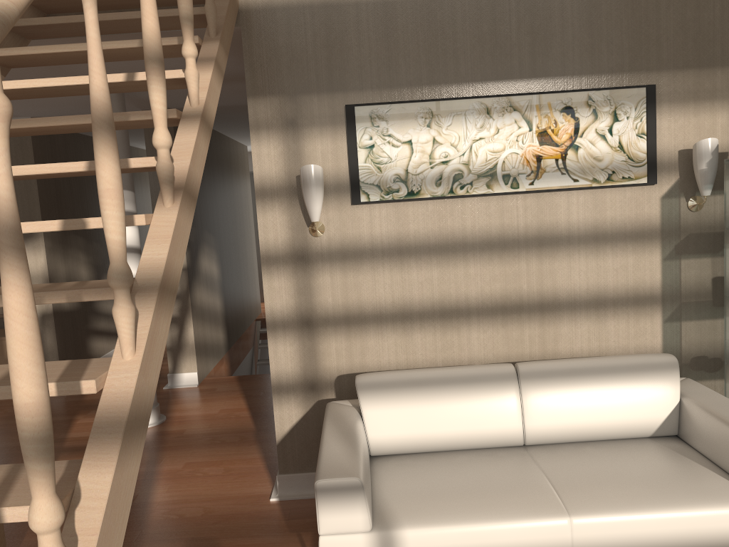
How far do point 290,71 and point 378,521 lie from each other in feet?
6.88

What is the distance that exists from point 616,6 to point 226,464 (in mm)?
3291

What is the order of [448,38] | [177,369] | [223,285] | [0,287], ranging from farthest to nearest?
[223,285]
[177,369]
[448,38]
[0,287]

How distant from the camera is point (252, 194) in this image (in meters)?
10.0

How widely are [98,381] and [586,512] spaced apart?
5.66 ft

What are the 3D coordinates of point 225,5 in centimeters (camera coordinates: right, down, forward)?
(-61, -118, 277)

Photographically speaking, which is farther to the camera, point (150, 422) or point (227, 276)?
point (227, 276)

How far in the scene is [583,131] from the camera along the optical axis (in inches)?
123

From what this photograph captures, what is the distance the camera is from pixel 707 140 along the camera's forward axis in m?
3.01

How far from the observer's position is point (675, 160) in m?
3.17

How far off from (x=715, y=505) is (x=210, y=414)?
3.49 meters

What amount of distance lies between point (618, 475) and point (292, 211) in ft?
6.17

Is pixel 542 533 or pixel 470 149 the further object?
pixel 470 149

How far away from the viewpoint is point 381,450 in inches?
110

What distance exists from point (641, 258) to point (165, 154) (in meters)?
2.46

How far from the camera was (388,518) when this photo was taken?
7.43 feet

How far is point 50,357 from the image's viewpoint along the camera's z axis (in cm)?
554

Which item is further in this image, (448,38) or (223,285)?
(223,285)

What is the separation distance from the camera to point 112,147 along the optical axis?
4.47ft

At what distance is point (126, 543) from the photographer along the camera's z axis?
9.72 ft

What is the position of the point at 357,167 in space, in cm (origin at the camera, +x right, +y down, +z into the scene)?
(-3, -52, 313)

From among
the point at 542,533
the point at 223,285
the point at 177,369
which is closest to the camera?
the point at 542,533

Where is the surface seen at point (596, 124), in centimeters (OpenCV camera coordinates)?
(115, -74, 313)
